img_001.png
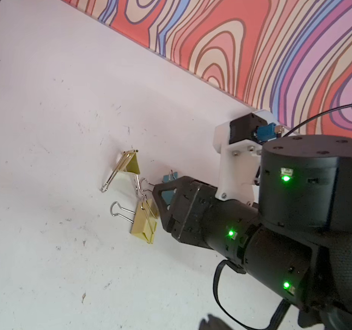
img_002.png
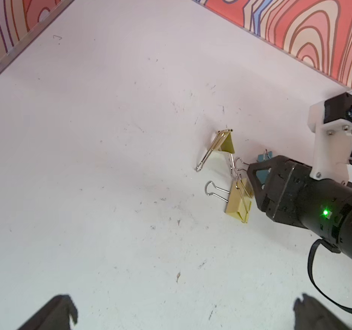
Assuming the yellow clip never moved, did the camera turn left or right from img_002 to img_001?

right

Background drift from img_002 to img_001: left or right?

left

